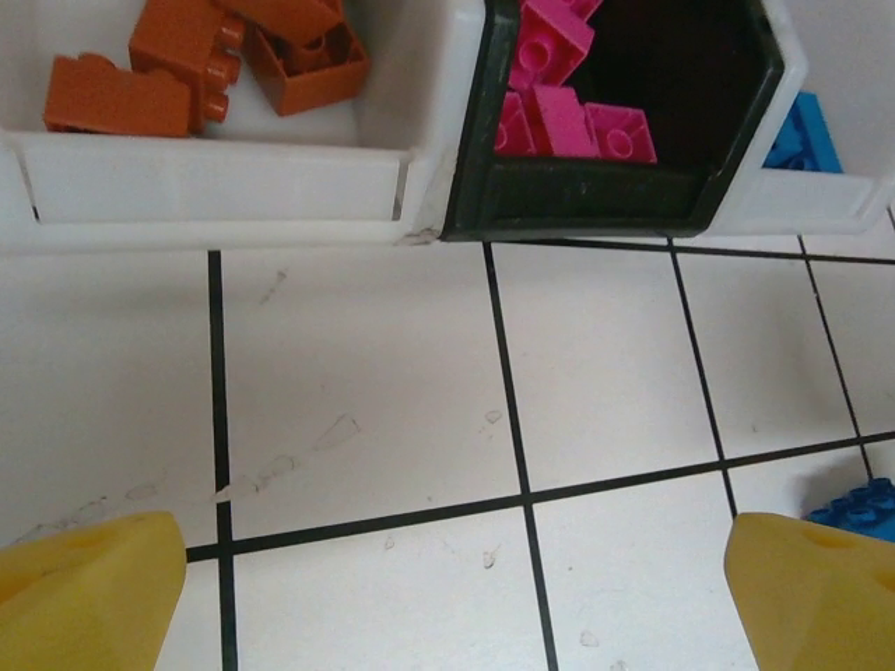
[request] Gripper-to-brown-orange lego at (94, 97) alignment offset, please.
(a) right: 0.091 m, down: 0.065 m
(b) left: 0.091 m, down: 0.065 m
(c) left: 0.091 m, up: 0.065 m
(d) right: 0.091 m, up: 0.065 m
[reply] c
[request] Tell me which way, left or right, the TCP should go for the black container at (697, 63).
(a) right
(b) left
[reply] a
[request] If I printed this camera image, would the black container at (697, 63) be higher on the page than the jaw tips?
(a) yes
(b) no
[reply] a
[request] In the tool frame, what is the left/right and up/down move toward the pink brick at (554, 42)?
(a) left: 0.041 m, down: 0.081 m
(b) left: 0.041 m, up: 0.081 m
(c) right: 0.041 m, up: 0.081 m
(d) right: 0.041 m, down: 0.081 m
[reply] c
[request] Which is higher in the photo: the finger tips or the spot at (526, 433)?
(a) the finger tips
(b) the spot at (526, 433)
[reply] b
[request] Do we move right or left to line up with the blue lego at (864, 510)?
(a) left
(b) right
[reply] b
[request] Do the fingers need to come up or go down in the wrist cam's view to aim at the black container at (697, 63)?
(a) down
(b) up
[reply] b
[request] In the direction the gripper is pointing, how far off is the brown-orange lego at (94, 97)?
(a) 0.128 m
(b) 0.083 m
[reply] b
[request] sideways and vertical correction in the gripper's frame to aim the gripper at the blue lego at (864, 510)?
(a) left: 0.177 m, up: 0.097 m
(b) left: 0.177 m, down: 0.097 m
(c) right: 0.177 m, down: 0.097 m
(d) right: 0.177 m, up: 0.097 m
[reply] c
